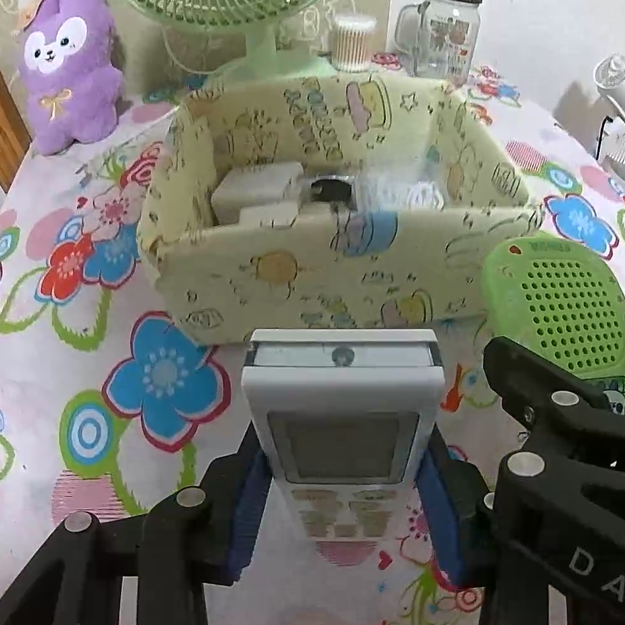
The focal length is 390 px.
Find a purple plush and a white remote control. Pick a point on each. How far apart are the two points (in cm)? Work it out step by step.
Purple plush: at (69, 67), depth ~ 27.8 cm
White remote control: at (343, 395), depth ~ 8.2 cm
Difference in the image plane ~ 42.8 cm
Depth difference = 27.8 - 8.2 = 19.6 cm
Straight-line distance = sqrt(difference in the image plane**2 + depth difference**2) = sqrt(42.8**2 + 19.6**2) = 47.1 cm
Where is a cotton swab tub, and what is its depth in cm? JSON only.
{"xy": [353, 41], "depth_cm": 40.2}
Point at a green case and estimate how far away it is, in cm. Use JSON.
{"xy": [564, 307], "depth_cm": 13.2}
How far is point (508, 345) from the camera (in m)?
0.112
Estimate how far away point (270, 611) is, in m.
0.160
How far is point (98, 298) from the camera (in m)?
0.251
